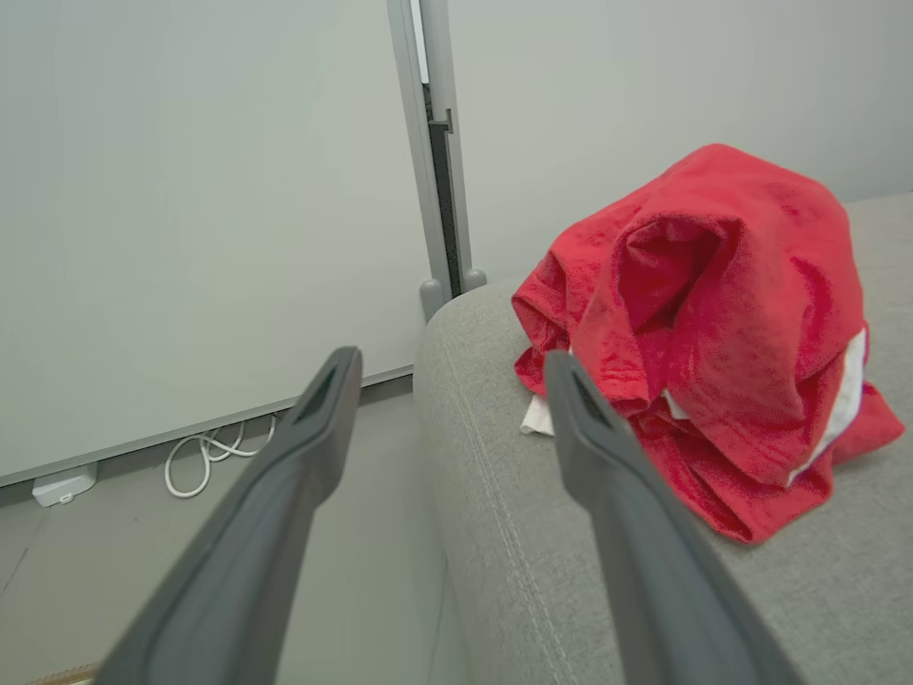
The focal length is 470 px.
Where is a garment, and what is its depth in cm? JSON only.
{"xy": [693, 288], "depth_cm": 23.5}
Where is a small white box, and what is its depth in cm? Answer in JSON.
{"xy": [55, 488], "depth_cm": 79.6}
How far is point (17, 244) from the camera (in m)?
0.602
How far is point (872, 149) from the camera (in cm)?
91.8
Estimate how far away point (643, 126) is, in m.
0.762
